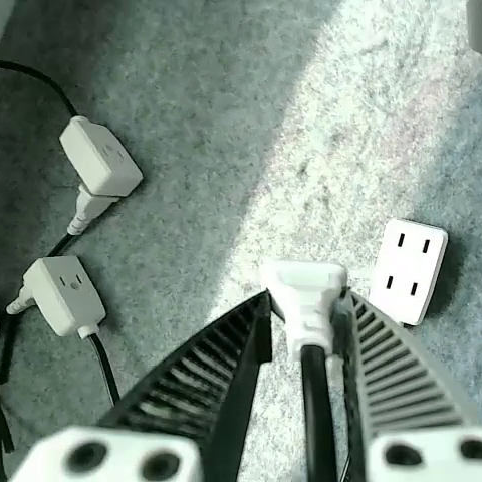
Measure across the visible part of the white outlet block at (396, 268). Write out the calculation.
True span ≈ 3.0 cm
Edges: (375, 262), (436, 280)
Span in the image = √((436 - 375)² + (280 - 262)²) = 64 px
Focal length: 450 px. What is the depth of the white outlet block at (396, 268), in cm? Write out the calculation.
Distance from the camera = focal length · true span / span in the image = 450 · 3.0 / 64 = 21.1 cm
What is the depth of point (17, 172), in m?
0.33
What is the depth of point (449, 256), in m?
0.23
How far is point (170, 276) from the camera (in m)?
0.28
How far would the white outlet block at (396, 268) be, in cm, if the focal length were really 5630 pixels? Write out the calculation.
Distance from the camera = focal length · true span / span in the image = 5630 · 3.0 / 64 = 263.9 cm
